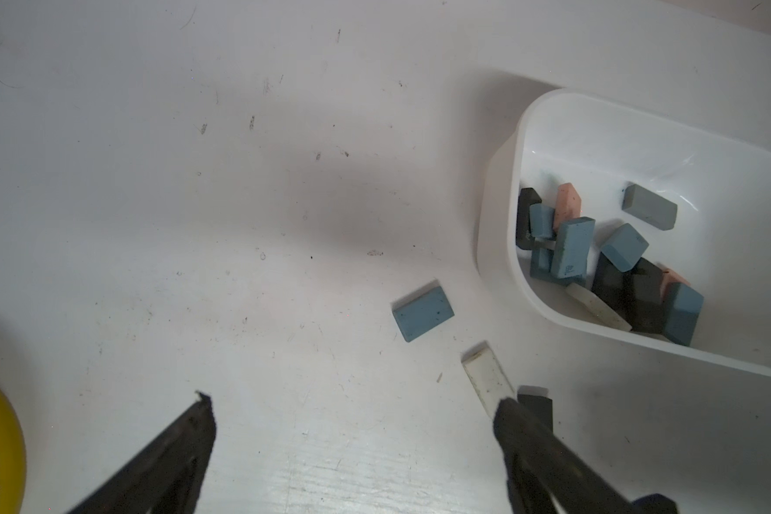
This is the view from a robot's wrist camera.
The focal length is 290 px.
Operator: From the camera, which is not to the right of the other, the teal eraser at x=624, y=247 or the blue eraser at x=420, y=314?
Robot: The blue eraser.
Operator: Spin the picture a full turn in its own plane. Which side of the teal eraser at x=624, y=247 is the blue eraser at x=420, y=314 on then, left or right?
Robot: Left.
